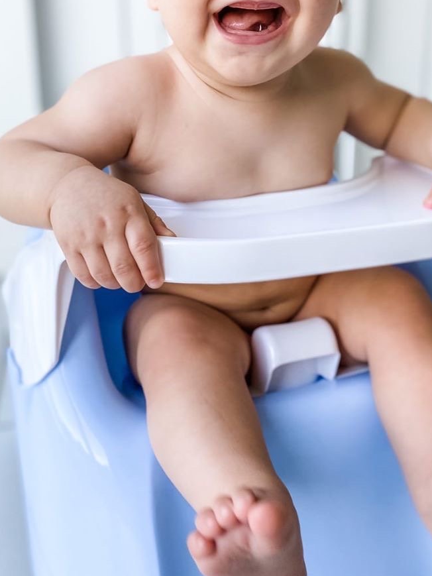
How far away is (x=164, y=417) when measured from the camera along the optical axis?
0.52 m

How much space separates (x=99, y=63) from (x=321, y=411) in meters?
0.66

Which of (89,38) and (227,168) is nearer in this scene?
(227,168)

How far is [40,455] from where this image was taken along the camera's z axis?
0.58 m

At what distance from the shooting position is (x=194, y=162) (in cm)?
60

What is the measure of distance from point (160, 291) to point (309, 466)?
16 centimetres

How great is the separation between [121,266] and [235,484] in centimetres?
13

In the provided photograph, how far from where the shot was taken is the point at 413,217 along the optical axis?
1.80 feet

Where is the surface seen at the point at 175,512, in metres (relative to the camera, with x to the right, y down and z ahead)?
(-0.02, 0.14, 0.54)

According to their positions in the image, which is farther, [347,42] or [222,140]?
[347,42]

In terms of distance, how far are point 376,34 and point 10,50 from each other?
0.48 m

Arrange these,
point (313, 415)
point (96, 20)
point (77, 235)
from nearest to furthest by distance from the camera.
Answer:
point (77, 235) → point (313, 415) → point (96, 20)

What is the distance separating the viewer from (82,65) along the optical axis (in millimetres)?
1088

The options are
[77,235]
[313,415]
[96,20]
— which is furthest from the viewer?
[96,20]

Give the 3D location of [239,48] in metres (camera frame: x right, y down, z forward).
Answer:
(0.01, -0.15, 0.53)

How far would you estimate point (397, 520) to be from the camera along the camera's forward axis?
0.61 metres

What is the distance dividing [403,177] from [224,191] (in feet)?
0.46

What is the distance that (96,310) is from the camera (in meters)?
0.63

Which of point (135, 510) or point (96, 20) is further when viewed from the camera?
point (96, 20)

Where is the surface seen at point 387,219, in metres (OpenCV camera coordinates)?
(0.11, -0.04, 0.54)

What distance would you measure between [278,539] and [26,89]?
75 cm

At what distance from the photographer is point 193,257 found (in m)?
0.48

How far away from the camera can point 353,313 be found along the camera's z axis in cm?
62
